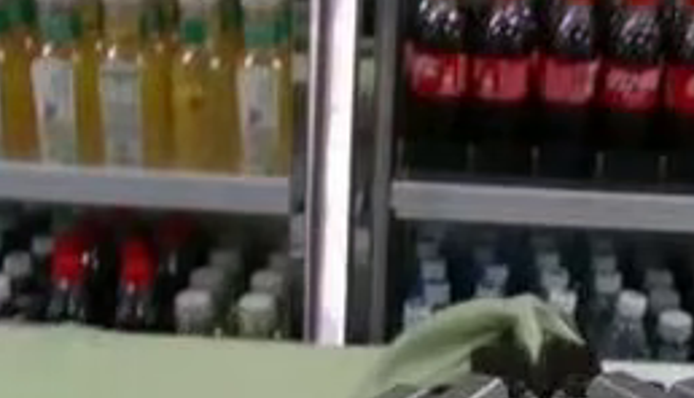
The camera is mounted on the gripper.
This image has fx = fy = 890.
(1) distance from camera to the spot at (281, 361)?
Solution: 44.8 cm
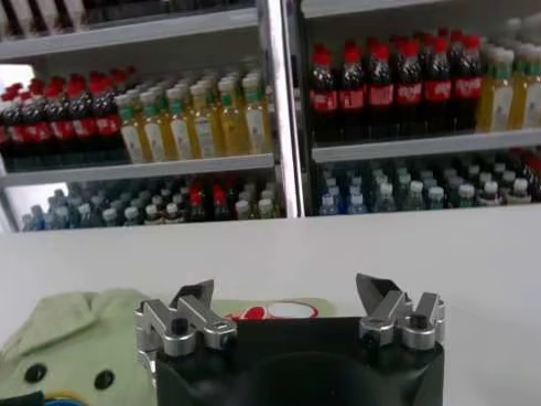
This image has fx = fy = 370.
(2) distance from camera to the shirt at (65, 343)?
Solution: 27.7 cm
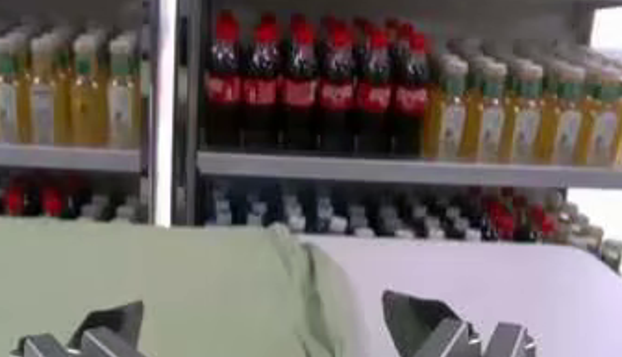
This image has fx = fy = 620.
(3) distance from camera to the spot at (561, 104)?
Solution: 119.4 cm
